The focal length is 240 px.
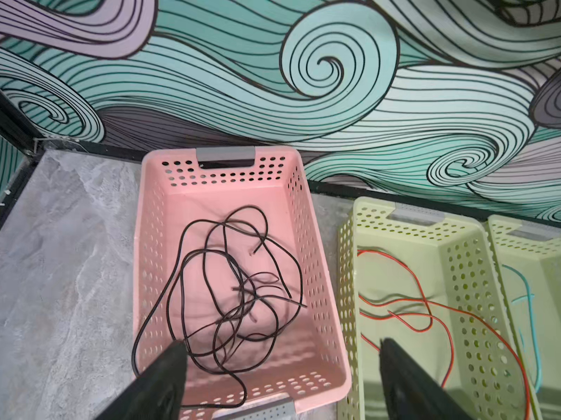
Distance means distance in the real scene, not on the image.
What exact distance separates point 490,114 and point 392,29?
0.192 meters

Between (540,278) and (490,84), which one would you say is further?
(540,278)

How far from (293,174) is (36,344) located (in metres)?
0.378

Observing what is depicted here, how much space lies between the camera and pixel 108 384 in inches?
10.72

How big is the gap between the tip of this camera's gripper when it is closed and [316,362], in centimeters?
25.2

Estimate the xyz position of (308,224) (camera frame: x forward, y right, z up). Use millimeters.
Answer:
(322, 38, -19)

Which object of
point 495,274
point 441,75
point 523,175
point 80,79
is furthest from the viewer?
point 523,175

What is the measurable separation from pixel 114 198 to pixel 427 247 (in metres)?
0.522

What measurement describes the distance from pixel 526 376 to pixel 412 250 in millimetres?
189

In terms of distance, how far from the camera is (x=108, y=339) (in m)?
0.290

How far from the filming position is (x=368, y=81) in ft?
0.959

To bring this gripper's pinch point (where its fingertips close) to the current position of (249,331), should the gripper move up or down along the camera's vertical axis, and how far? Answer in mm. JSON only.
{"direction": "down", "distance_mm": 100}

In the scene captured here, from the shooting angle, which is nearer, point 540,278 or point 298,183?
point 298,183

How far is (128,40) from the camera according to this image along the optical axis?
0.879 ft

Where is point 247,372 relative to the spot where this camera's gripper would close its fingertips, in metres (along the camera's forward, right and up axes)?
(0.201, -0.042, -0.140)

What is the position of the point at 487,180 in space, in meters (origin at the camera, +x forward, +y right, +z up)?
(0.436, 0.383, 0.051)

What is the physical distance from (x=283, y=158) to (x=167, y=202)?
0.618 feet

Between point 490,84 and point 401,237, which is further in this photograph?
point 401,237

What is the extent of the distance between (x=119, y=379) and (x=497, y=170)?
2.099 feet

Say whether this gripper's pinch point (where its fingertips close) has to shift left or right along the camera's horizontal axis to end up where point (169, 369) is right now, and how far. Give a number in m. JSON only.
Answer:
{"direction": "left", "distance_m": 0.037}

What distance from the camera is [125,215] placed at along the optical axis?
35.3 cm

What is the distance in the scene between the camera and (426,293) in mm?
381

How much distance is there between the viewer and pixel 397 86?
0.295 metres

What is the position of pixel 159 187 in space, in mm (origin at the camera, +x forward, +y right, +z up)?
(336, -172, 30)

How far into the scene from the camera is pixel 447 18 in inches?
9.15

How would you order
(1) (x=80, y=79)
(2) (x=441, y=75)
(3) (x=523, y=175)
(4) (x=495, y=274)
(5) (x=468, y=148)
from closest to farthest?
1. (2) (x=441, y=75)
2. (1) (x=80, y=79)
3. (4) (x=495, y=274)
4. (5) (x=468, y=148)
5. (3) (x=523, y=175)

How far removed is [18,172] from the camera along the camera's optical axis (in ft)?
1.293
